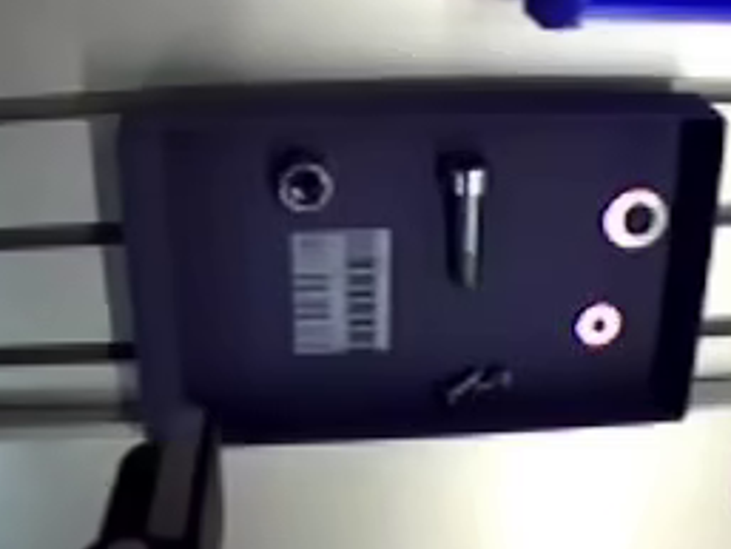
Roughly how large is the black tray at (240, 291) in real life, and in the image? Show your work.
Physical span ≈ 21.0 cm
Opposite edges: (130, 267), (707, 260)
Span in pixels = √((707 - 130)² + (267 - 260)²) = 577 px
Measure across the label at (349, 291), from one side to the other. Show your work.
Physical span ≈ 3.6 cm
Opposite edges: (291, 291), (388, 291)
Span in pixels = 388 - 291 = 97 px
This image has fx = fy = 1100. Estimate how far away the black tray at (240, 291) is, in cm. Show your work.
Depth = focal length · physical span / span in pixels = 1100 · 21.0 / 577 = 40.0 cm
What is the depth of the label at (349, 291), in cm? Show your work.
Depth = focal length · physical span / span in pixels = 1100 · 3.6 / 97 = 40.8 cm
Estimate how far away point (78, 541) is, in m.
0.451
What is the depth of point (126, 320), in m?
0.416
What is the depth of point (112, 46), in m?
0.369
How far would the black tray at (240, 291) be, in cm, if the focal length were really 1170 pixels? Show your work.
Depth = focal length · physical span / span in pixels = 1170 · 21.0 / 577 = 42.6 cm
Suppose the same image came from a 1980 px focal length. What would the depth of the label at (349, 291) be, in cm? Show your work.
Depth = focal length · physical span / span in pixels = 1980 · 3.6 / 97 = 73.5 cm
